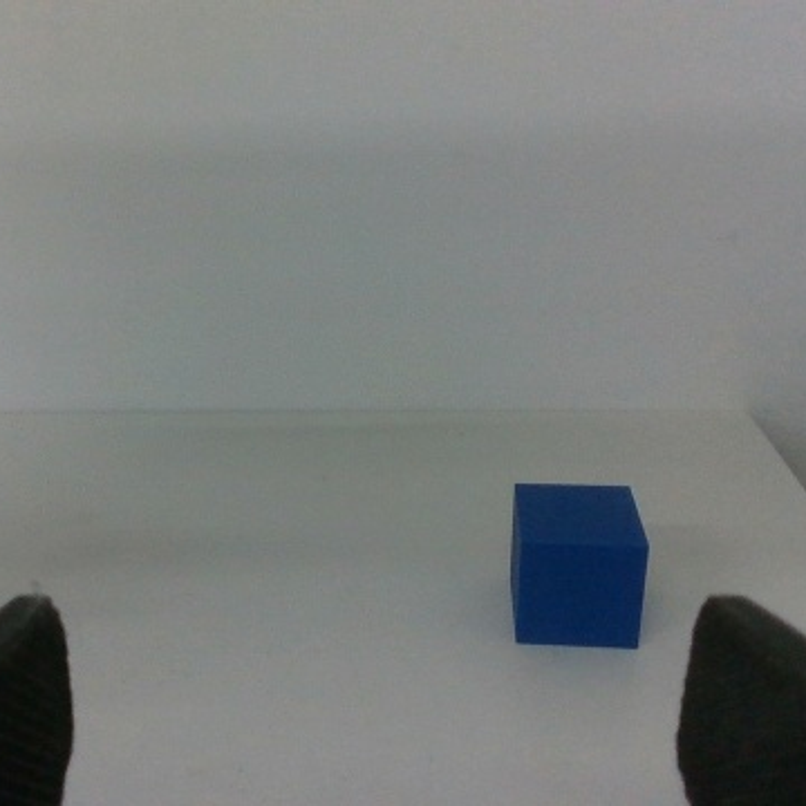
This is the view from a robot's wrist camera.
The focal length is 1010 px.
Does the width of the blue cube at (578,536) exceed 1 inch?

yes

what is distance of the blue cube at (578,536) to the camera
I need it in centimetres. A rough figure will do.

41

